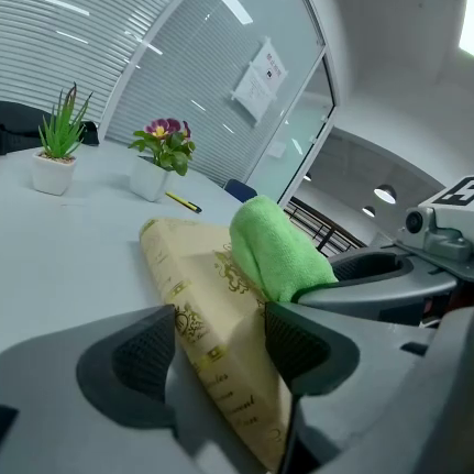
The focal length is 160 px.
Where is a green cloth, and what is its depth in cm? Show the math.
Pixel: (274, 254)
Endpoints: (236, 212), (306, 287)
Size in pixels = sqrt((306 - 236)**2 + (287 - 212)**2) = 103 px
Physical size ~ 6.6 cm
Distance = focal length * physical size / size in pixels = 160 * 6.6 / 103 = 10.3 cm
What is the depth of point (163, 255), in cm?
12.7
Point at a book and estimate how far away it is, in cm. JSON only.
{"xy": [196, 275], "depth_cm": 11.5}
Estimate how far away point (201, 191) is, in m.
0.561
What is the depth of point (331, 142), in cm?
276.8
